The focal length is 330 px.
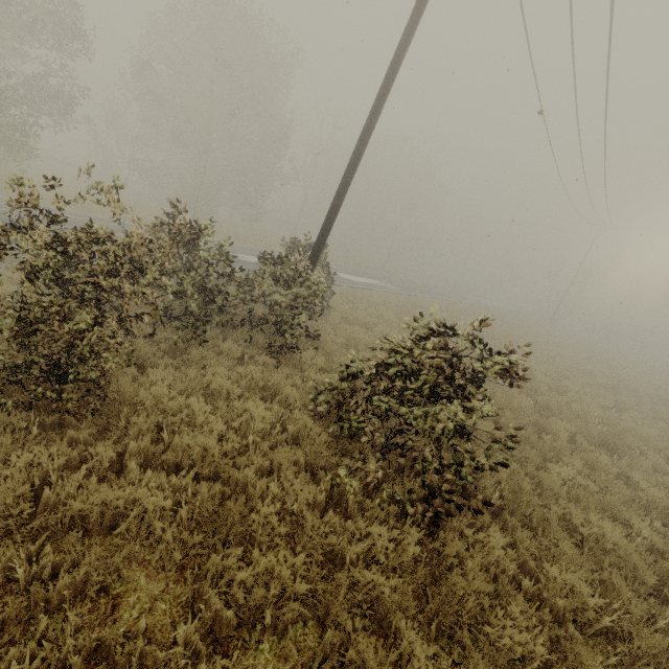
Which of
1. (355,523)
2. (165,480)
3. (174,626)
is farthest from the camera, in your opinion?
(355,523)

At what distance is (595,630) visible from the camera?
4.25 m

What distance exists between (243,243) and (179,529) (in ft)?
80.8

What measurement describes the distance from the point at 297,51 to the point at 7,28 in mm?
21332

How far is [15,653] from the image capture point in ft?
7.93

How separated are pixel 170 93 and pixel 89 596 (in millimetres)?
31484

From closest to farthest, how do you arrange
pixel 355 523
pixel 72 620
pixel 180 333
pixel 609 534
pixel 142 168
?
pixel 72 620
pixel 355 523
pixel 609 534
pixel 180 333
pixel 142 168

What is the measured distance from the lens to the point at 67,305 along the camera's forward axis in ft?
12.8

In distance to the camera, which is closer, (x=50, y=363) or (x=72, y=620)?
(x=72, y=620)

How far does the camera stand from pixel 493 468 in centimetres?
472

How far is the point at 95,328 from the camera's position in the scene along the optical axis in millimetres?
4238

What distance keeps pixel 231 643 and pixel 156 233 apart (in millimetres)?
6231

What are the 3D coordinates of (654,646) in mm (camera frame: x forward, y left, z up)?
(3725, -3567, -3474)

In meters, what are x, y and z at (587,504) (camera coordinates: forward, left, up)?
(5.95, -4.51, -3.02)

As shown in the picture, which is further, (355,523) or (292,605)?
(355,523)

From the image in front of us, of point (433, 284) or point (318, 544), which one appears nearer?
point (318, 544)

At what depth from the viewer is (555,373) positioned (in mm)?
15367

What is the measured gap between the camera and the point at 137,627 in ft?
8.92

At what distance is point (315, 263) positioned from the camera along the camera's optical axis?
351 inches
